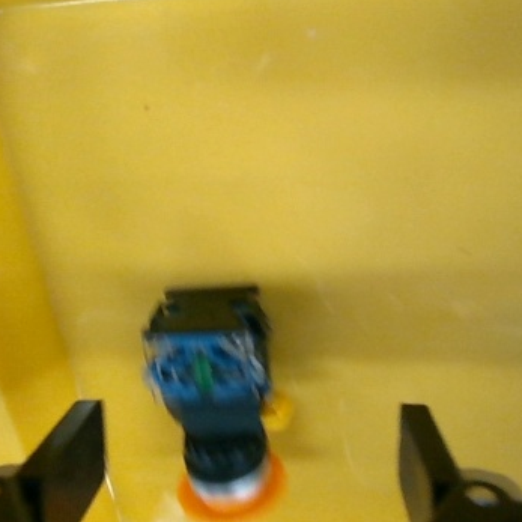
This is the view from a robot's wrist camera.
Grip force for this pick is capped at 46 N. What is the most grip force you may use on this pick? I may use at most 46 N of grip force.
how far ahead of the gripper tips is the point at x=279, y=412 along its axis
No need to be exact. 5 cm.
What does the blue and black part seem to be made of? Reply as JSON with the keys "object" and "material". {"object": "blue and black part", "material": "mostly plastic, by the look of it"}
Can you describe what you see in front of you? I'm looking at a yellow surface that seems to be the inside of a bin, with a side wall along the left. A blue and black part, like an electrical switch, lies on it, with a pale band and an orange rim at its lower end and a small yellow tab at its side. My two dark gripper fingers show at the lower left and lower right, and the view is a little blurry.
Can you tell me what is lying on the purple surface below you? The surface is yellow, not purple, and a blue and black switch-like part is lying on it.
